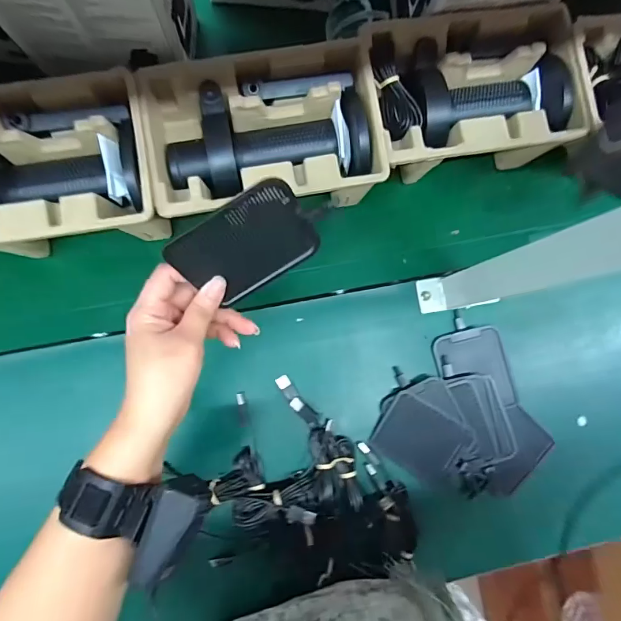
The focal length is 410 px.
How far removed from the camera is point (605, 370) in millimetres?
482

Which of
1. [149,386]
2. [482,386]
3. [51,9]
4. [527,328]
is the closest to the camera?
[149,386]

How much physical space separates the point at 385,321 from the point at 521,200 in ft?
0.79

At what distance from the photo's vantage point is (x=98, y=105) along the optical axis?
15.22 inches

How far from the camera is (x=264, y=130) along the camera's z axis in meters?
0.42

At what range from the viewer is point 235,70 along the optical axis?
1.301ft

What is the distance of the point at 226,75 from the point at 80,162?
7.30 inches

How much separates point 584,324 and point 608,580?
1.330ft

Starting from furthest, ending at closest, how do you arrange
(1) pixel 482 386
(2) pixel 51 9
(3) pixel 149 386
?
(1) pixel 482 386
(2) pixel 51 9
(3) pixel 149 386

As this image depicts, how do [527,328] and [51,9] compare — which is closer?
[51,9]

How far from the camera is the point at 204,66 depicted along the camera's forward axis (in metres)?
0.39

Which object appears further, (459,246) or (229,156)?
(459,246)

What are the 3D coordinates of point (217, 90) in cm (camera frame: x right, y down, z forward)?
(-9.2, -21.6, 40.2)

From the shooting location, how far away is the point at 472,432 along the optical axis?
457mm

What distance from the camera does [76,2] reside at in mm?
348

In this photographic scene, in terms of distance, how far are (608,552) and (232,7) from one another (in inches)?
35.72

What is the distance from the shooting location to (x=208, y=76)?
0.40 metres

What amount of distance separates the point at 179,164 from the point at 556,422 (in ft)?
1.74

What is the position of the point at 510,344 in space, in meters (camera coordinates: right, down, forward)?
(0.264, 0.045, 0.541)

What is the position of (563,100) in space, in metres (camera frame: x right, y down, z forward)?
(0.266, -0.221, 0.431)

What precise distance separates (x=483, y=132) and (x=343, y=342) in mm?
268

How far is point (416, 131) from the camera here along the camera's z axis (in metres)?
0.41
